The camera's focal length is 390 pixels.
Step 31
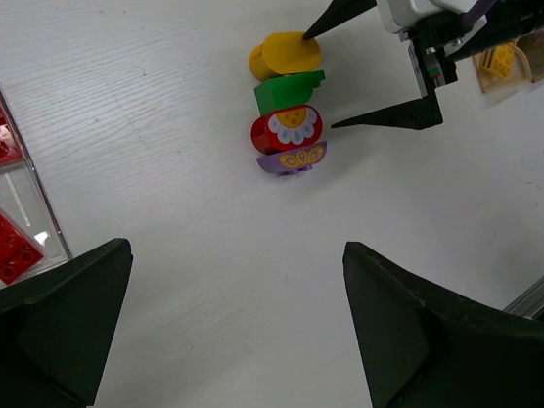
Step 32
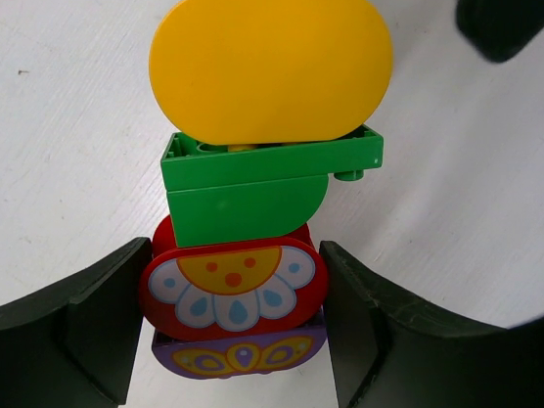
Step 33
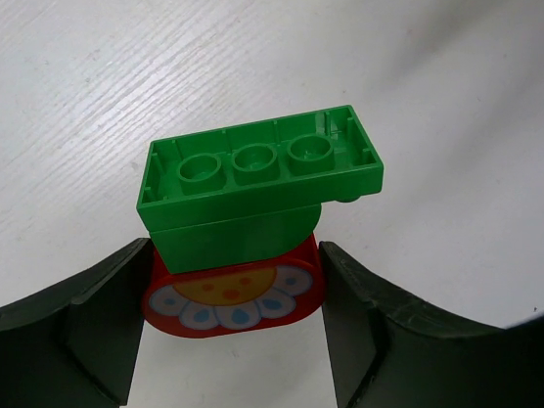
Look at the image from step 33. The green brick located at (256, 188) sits 10 cm from the camera.
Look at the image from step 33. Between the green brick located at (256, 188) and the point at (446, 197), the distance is 24 cm.
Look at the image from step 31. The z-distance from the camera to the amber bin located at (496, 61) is 51 cm.
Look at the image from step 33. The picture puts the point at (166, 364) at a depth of 27 cm.
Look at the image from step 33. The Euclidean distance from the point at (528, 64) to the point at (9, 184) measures 38 cm.
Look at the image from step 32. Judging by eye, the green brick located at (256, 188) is 11 cm from the camera.
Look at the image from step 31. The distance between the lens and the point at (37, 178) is 29 cm.
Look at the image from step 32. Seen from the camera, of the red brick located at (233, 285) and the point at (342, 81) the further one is the red brick located at (233, 285).
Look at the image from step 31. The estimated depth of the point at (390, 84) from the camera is 46 cm.
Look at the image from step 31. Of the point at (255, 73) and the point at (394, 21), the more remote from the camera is the point at (255, 73).
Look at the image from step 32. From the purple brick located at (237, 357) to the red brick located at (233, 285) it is 3 cm.
